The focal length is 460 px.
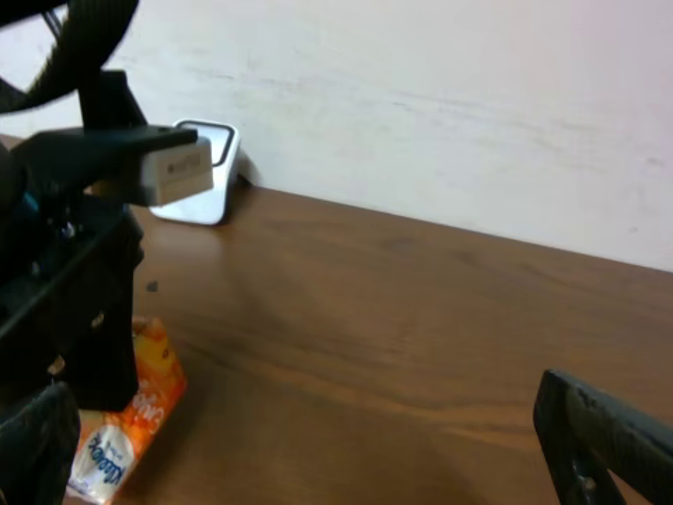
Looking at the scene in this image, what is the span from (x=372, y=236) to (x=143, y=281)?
0.269 m

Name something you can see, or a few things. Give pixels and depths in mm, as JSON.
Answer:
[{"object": "pale wall", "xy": [485, 97], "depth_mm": 534}, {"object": "pack", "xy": [126, 413], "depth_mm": 198}, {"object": "scanner", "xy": [196, 190], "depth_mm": 194}]

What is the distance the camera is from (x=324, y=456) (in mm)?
281

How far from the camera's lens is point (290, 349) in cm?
35.8

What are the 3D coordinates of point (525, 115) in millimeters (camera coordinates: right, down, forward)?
(214, -156, 537)

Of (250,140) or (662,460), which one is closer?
(662,460)

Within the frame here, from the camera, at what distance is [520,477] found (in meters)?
0.296

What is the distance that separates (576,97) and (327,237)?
315 mm

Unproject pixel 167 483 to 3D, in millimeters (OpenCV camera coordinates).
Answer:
(-95, 130, 247)

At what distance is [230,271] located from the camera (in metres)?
0.440

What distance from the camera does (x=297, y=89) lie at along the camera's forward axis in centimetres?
56.1

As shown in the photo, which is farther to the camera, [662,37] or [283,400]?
[662,37]

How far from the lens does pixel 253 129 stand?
0.594 m

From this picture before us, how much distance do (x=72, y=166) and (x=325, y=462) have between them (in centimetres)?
22.1

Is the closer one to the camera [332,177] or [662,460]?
[662,460]

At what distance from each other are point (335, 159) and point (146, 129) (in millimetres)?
427

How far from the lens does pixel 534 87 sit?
0.522 metres

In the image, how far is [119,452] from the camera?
193 millimetres
